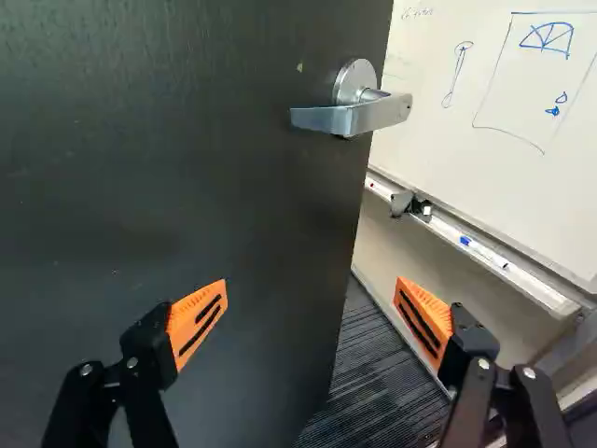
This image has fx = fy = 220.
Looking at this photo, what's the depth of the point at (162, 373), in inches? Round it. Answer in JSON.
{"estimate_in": 4}
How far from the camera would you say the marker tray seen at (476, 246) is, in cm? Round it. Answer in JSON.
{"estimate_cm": 55}
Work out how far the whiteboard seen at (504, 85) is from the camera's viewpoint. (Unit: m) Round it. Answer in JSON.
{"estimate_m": 0.46}
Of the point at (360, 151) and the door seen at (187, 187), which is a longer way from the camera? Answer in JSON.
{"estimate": "point at (360, 151)"}
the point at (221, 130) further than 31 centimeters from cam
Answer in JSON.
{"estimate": false}
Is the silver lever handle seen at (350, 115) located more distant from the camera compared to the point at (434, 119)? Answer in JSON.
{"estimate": false}
